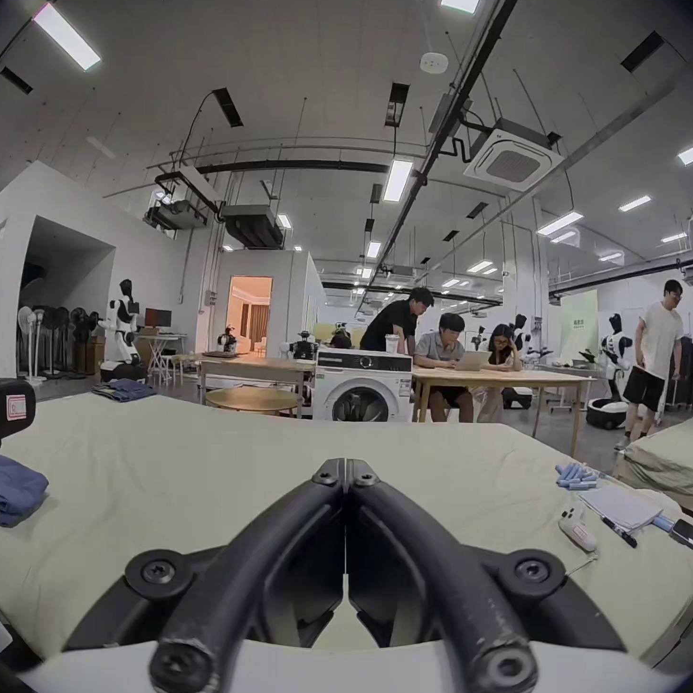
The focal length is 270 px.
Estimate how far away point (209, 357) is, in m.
1.730
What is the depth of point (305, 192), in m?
7.342
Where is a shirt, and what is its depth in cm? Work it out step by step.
Location: (399, 313)
Endpoints: (361, 341), (412, 313)
Span in the image = √((412 - 361)² + (341 - 313)²) = 58 px
Real span ≈ 53.8 cm
Distance = focal length · real span / span in the image = 270 · 53.8 / 58 = 250.4 cm
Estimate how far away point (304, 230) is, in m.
9.095
